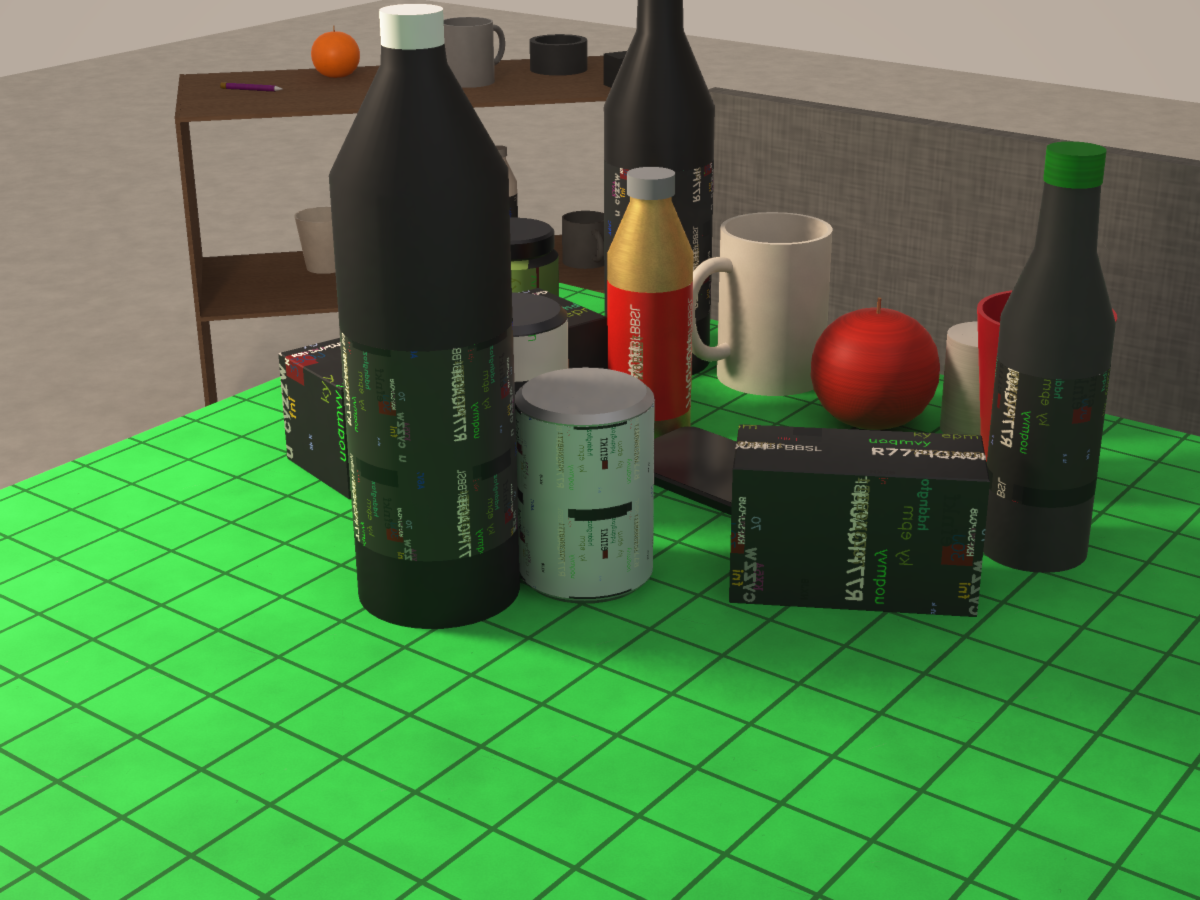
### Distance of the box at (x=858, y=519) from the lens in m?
0.899m

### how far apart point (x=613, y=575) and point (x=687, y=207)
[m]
0.349m

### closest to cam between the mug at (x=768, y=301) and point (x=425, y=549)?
Point (x=425, y=549)

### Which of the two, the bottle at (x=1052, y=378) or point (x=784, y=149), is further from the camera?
Point (x=784, y=149)

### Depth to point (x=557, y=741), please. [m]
0.810m

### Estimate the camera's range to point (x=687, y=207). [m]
1.178m

